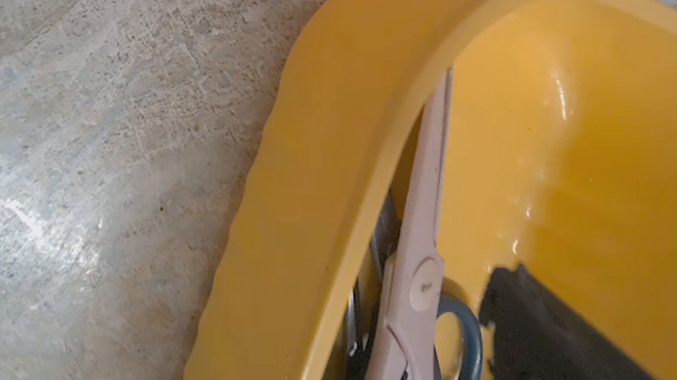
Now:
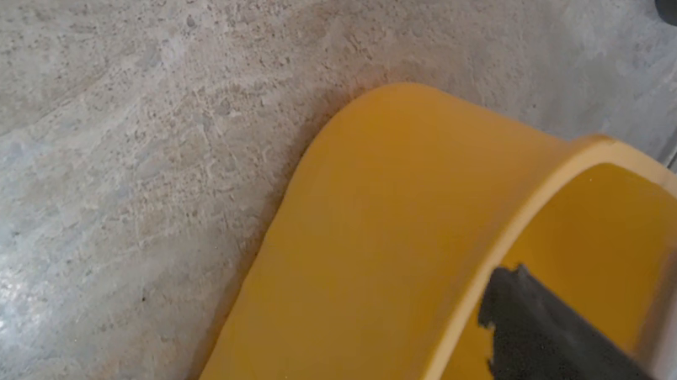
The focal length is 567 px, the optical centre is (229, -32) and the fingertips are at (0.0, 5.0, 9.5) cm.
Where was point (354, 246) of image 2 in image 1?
[331, 134]
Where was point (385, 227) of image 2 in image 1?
[353, 110]
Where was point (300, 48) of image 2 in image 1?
out of view
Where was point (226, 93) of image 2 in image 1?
[203, 13]
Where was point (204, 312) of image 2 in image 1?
[226, 223]
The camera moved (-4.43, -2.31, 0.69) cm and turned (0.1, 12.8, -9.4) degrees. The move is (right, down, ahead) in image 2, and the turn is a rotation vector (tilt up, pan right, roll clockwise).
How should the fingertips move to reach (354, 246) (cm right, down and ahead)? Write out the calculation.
Match in image 1: (331, 134)
Lens distortion: small
With the camera's turn undone = (331, 134) rotated by (-0.1, -12.8, 9.4) degrees = (176, 137)
Parallax in x = 176 - 354 = -178 px
Pixels from centre = 176 - 229 = -53 px
Depth = (focal length * move right - pixels from centre * move ahead) / parallax = (567 * (-4.43) - (-53) * 0.69) / (-178) = (-2511.81 - (-36.57)) / (-178) = -2475.24 / (-178) = 13.9 cm
Right of the camera ≈ 3.1 cm
Down from the camera ≈ 6.4 cm
From the fingertips = (right, down, depth) - fingertips = (3.1, 6.4, 13.9) - (0.0, 5.0, 9.5) = (3.1, 1.4, 4.4) cm
Between the fingers? no
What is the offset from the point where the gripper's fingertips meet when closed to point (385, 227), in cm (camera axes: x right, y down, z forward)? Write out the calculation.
Match in image 1: (353, 110)
Lens distortion: small
With the camera's turn undone = (353, 110) rotated by (-0.1, -12.8, 9.4) degrees = (201, 116)
Parallax in x = 201 - 385 = -184 px
Pixels from centre = 201 - 229 = -28 px
Depth = (focal length * move right - pixels from centre * move ahead) / parallax = (567 * (-4.43) - (-28) * 0.69) / (-184) = (-2511.81 - (-19.32)) / (-184) = -2492.49 / (-184) = 13.5 cm
Right of the camera ≈ 3.7 cm
Down from the camera ≈ 5.8 cm
From the fingertips = (right, down, depth) - fingertips = (3.7, 5.8, 13.5) - (0.0, 5.0, 9.5) = (3.7, 0.8, 4.0) cm
Between the fingers? no
